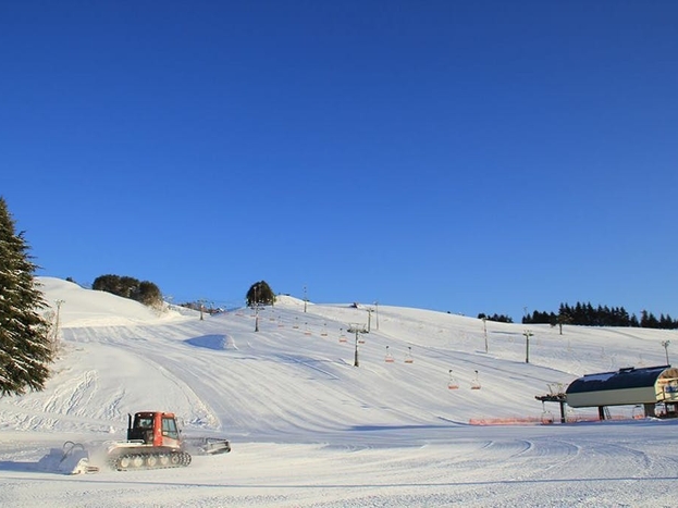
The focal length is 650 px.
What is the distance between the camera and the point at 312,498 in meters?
11.9

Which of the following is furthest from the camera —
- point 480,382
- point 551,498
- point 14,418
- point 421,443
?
point 480,382

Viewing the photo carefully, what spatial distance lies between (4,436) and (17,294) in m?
9.65

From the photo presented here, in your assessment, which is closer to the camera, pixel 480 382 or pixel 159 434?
pixel 159 434

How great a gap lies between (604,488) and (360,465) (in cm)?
729

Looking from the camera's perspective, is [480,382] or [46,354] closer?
[46,354]

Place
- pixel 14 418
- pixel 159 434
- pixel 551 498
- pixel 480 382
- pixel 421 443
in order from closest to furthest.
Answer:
pixel 551 498
pixel 159 434
pixel 421 443
pixel 14 418
pixel 480 382

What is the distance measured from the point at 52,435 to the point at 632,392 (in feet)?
119

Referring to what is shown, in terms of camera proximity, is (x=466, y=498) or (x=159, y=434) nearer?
(x=466, y=498)

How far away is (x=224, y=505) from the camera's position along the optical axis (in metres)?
11.3

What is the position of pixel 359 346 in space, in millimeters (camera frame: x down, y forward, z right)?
(11040, 77105, 2459)

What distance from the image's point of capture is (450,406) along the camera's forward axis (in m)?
50.3

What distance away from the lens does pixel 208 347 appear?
76596mm

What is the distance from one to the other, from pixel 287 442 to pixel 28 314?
13.1 meters

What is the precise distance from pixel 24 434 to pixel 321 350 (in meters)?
40.5

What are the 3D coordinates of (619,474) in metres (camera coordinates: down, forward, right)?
(4.80, 14.12, 6.09)

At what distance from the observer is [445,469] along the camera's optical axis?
53.4 feet

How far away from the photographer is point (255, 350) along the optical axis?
237ft

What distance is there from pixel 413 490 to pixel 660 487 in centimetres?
460

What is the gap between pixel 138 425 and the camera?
20.3 m

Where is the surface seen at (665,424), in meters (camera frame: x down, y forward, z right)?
(8.09, 30.80, 15.44)

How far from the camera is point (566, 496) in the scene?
11465 millimetres

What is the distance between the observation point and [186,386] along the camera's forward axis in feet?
167
